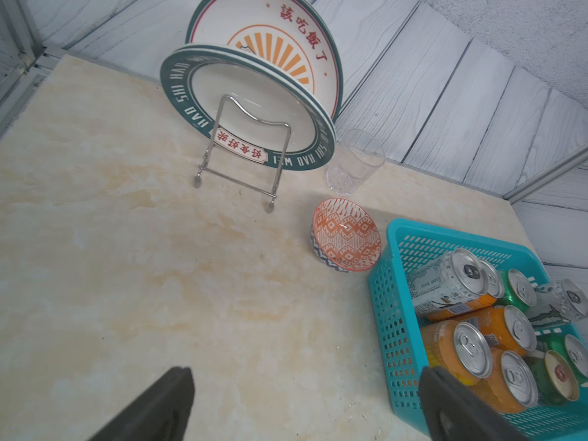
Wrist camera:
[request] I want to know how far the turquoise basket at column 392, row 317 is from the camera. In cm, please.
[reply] 31.4 cm
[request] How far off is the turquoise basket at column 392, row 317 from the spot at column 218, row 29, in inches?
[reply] 15.3 in
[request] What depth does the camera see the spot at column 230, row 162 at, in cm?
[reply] 41.1 cm
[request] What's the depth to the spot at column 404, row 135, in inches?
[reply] 22.7 in
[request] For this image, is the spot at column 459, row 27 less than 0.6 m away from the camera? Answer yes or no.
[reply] Yes
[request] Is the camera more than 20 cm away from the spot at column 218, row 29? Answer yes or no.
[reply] Yes
